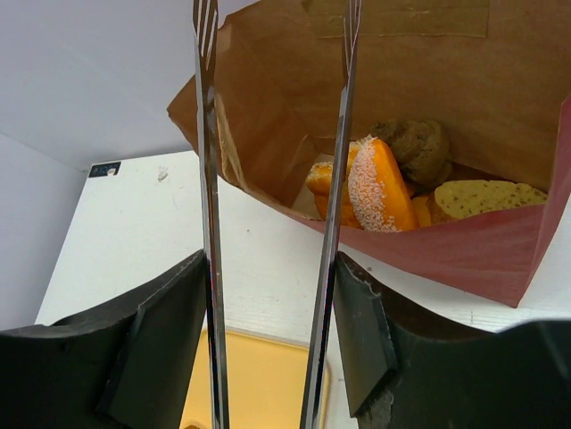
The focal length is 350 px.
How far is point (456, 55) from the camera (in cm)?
28.2
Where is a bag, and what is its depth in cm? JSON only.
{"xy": [480, 67], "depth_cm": 27.8}
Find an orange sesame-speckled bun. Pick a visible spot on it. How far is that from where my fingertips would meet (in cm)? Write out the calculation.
Where the fingertips would meet: pixel (270, 258), depth ≈ 14.9 cm
Orange sesame-speckled bun: pixel (381, 203), depth ≈ 33.2 cm
Forward = object depth - fingertip depth = 33.2 - 14.9 = 18.3 cm
Right of the fingertips ≈ 9.7 cm
Down from the fingertips ≈ -3.2 cm
Distance = √(forward² + right² + down²) = √(18.3² + 9.7² + (-3.2)²) = 21.0 cm
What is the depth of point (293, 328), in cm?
47.6
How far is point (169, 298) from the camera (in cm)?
9.7
